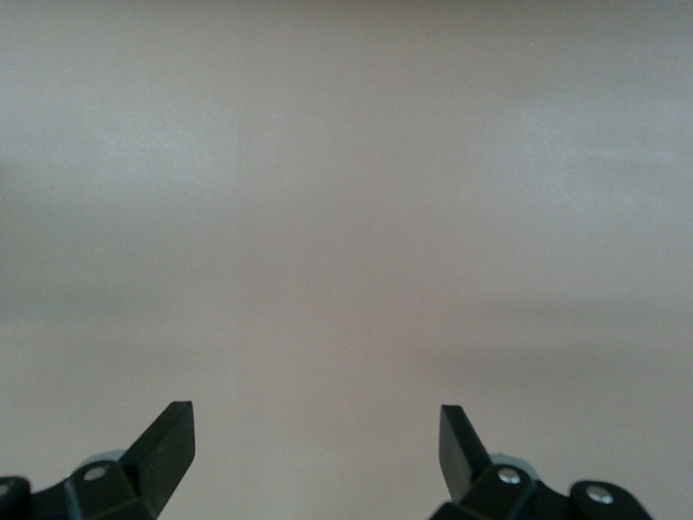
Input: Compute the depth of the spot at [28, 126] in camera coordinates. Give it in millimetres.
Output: 537 millimetres, roughly.
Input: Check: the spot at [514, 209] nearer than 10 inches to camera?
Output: no
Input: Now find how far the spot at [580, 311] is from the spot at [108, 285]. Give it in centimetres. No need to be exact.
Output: Somewhere around 63 centimetres.
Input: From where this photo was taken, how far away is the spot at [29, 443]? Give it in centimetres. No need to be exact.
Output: 59 centimetres.
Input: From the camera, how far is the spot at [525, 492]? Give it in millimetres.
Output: It's 98 millimetres away.
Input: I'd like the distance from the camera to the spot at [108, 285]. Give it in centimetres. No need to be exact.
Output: 56 centimetres.
